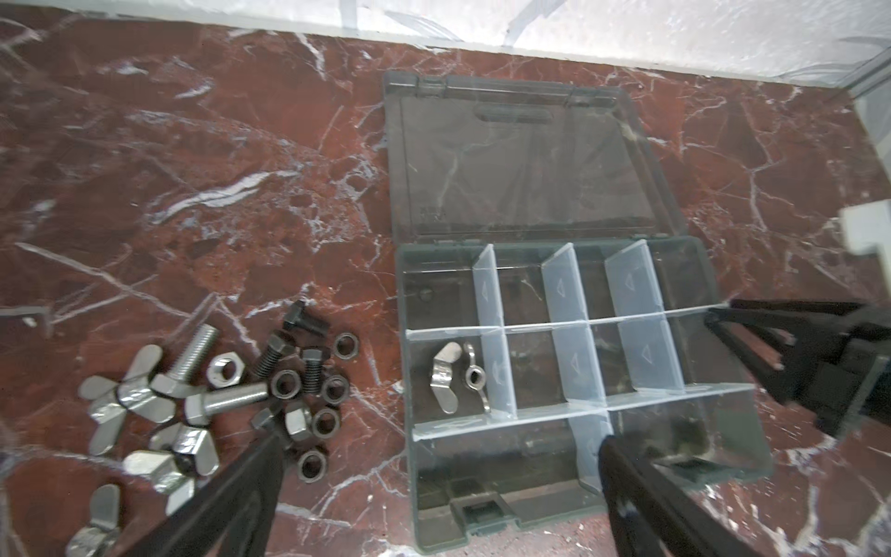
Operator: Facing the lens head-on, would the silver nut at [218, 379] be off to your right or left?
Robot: right
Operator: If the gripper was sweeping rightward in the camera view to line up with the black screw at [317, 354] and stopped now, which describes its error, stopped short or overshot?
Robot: overshot
